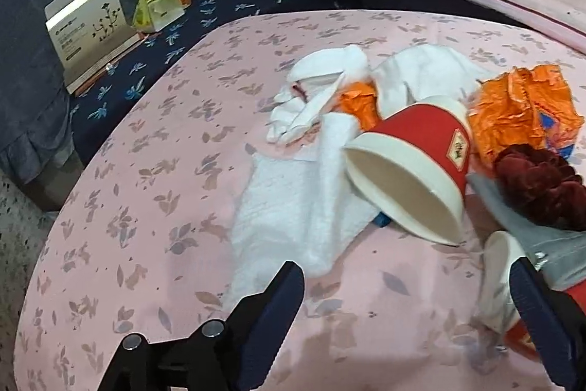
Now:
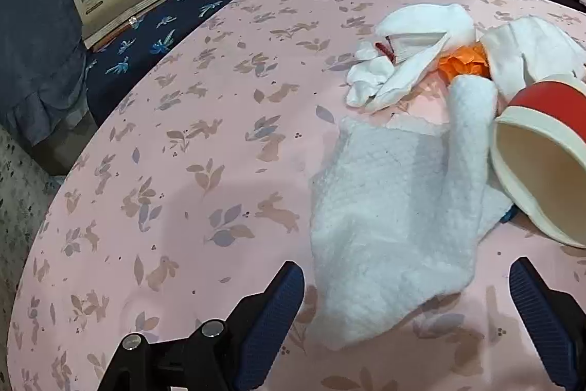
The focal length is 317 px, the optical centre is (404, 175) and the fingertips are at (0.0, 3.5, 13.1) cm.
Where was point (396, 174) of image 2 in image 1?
[290, 193]
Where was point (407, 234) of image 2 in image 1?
[296, 237]
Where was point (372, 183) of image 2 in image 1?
[272, 201]
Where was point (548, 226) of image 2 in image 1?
[418, 228]
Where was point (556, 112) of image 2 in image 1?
[402, 132]
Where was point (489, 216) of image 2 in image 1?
[356, 221]
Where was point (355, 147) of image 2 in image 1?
[260, 175]
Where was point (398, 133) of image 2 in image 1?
[291, 162]
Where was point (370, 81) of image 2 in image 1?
[285, 119]
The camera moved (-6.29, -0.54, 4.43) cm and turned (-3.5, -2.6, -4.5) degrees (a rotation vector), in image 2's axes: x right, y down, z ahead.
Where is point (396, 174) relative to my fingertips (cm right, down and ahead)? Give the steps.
Match in image 1: (290, 193)
Lens distortion: too large to triangulate
Depth ≈ 15.4 cm
Right of the camera = (x − centre x) × depth ÷ focal length = (396 − 404) × 15.4 ÷ 317 = -0.4 cm
Down from the camera = (y − centre y) × depth ÷ focal length = (174 − 175) × 15.4 ÷ 317 = 0.0 cm
Offset = (right, down, depth) − fingertips = (-0.4, 0.0, 15.4) − (0.0, 3.5, 13.1) = (-0.4, -3.5, 2.3) cm
Between the fingers? no
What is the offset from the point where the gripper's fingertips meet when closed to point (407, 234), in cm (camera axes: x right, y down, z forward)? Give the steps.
Match in image 1: (296, 237)
Lens distortion: too large to triangulate
Depth ≈ 13.7 cm
Right of the camera = (x − centre x) × depth ÷ focal length = (407 − 404) × 13.7 ÷ 317 = 0.1 cm
Down from the camera = (y − centre y) × depth ÷ focal length = (234 − 175) × 13.7 ÷ 317 = 2.5 cm
Offset = (right, down, depth) − fingertips = (0.1, 2.5, 13.7) − (0.0, 3.5, 13.1) = (0.1, -1.0, 0.6) cm
Between the fingers? maybe
